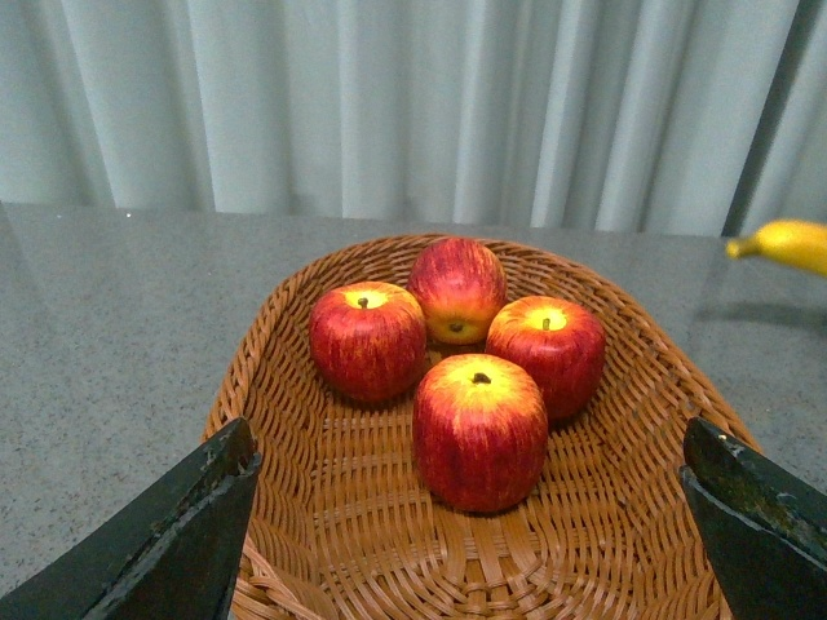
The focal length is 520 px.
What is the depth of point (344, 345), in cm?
28.5
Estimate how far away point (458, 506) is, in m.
0.25
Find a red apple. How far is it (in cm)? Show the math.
Position in the image: (552, 336)
Edges: (512, 302), (593, 393)
Size in the image = √((593 − 512)² + (393 − 302)²) = 122 px
Physical size ≈ 6.9 cm
Distance = focal length × physical size / size in the image = 520 × 6.9 / 122 = 29.4 cm
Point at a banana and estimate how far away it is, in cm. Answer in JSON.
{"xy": [791, 242], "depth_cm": 39.5}
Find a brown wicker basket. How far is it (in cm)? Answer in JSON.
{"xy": [352, 541], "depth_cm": 23.7}
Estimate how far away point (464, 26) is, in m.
0.56
